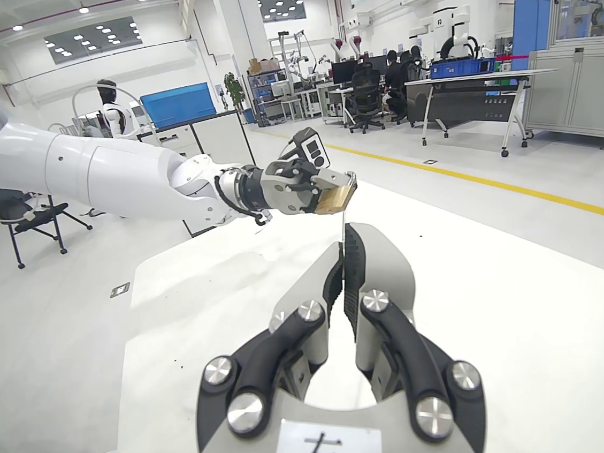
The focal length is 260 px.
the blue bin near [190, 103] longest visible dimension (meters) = 0.5
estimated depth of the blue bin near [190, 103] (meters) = 2.1
